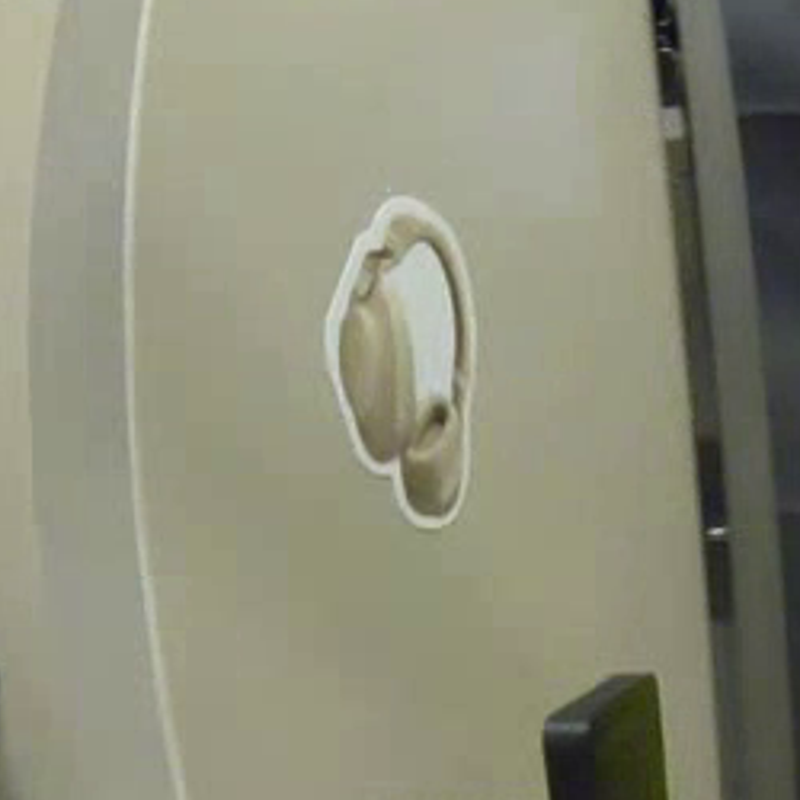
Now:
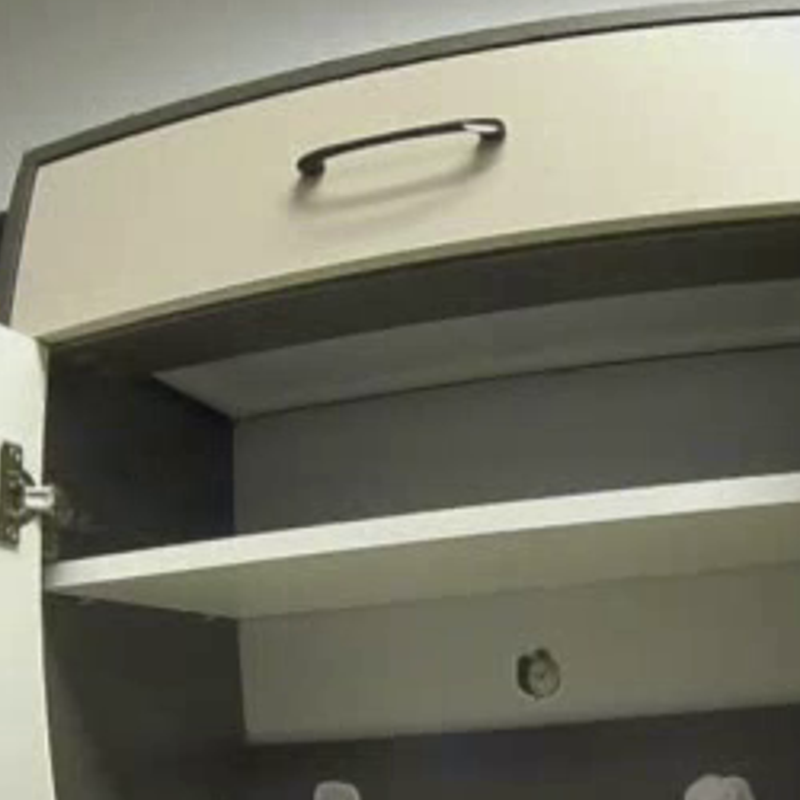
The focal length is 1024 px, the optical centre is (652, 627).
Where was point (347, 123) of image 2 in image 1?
out of view
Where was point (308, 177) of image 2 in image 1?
out of view
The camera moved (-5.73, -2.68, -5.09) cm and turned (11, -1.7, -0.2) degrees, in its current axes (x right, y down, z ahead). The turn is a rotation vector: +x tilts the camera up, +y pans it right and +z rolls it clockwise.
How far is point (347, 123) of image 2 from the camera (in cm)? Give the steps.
Match in image 1: out of view, so can't triangulate
Depth ≈ 23.5 cm
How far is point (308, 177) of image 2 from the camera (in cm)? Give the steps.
Match in image 1: out of view, so can't triangulate
Depth ≈ 23.3 cm
